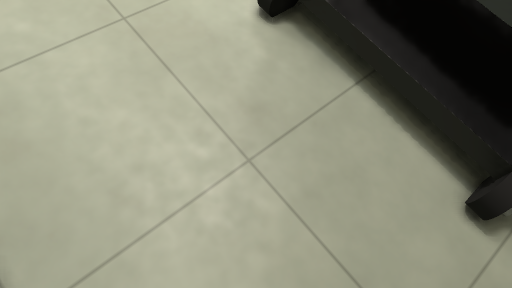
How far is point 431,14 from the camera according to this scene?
1158 millimetres

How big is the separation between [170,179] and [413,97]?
2.310 feet

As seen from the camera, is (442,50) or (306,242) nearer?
(306,242)

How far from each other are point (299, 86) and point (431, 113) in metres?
0.380

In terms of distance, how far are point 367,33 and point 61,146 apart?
2.880 ft

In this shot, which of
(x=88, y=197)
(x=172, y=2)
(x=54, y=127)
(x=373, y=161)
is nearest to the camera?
(x=88, y=197)

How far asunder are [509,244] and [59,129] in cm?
122.2

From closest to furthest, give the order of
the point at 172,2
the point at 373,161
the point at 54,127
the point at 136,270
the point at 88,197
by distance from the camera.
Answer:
the point at 136,270, the point at 88,197, the point at 54,127, the point at 373,161, the point at 172,2

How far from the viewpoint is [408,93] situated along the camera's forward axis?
1.056 meters

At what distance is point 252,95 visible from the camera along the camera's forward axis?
1.092m

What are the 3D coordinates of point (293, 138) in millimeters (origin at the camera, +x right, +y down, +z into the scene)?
(105, -15, 1046)

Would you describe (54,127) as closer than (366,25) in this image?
Yes

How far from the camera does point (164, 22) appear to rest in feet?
3.824

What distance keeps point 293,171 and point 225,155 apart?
0.613 ft

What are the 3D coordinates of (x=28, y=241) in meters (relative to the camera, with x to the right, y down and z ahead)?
(-0.495, 0.212, 0.811)

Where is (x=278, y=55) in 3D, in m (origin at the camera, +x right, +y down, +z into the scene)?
(0.071, -0.281, 1.181)

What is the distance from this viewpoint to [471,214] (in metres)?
1.028

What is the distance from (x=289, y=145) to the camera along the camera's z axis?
1.033 metres

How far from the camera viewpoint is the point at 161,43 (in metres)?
1.125

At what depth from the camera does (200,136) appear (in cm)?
100.0

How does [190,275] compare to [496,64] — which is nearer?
[190,275]

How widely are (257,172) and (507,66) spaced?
0.812 meters

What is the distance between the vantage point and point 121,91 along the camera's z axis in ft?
3.360
